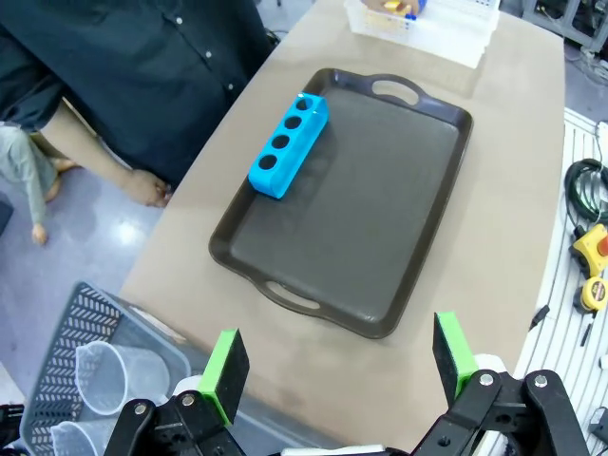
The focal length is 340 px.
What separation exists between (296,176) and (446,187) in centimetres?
22.6

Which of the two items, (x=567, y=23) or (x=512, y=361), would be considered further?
(x=567, y=23)

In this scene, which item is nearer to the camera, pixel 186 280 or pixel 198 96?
pixel 186 280

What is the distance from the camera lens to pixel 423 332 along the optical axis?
42.9 cm

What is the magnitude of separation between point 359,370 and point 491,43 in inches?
26.99

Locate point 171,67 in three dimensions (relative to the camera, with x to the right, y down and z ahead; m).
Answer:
(-0.239, -0.295, 0.536)

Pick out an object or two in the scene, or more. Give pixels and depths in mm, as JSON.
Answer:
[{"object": "tabletop", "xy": [493, 190], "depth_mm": 478}]

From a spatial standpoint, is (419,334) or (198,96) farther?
(198,96)

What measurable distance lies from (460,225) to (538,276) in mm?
145

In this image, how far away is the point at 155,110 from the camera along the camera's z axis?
0.58m

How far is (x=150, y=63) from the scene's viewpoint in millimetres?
502

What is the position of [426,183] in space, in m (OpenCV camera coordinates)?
(0.181, -0.074, 0.494)

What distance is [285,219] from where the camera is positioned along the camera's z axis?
0.51m

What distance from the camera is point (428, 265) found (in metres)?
0.46

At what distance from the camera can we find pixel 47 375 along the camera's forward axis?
37.3cm

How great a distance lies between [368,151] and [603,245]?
0.48 meters

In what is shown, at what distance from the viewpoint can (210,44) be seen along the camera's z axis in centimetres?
57.7

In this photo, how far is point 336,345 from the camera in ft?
1.45
